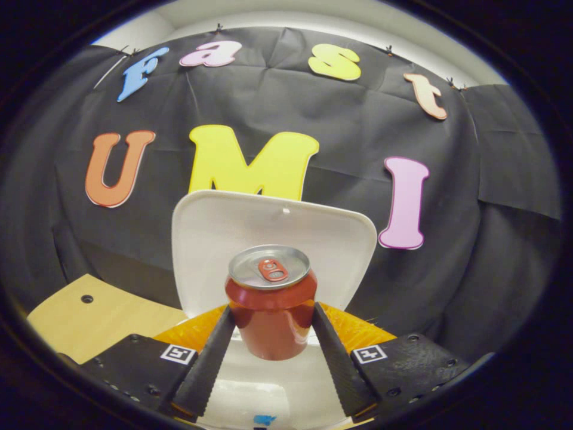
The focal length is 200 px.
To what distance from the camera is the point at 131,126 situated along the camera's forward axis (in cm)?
40.8

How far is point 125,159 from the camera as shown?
16.49 inches

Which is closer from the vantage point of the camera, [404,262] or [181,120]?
[181,120]

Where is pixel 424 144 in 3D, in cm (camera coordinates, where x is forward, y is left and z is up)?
(46.0, -45.2, 26.1)

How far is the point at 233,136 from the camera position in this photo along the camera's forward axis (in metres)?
0.445

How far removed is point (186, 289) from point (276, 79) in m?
0.626

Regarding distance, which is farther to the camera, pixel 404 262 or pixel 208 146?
pixel 404 262

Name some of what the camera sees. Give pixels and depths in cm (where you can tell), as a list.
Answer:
- lid (225, 239): 15.8 cm
- open bin (273, 388)

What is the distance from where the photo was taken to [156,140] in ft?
1.419

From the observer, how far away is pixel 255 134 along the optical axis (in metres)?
0.450

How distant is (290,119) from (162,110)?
407mm

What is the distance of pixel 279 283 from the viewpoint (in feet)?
0.332

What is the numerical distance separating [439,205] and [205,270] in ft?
2.194

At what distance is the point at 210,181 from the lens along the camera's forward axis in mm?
454

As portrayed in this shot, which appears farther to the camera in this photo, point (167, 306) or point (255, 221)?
point (167, 306)

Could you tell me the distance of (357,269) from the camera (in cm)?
18.2

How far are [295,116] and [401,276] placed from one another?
2.103 ft

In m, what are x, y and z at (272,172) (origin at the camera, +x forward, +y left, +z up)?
(0.462, 0.034, 0.120)
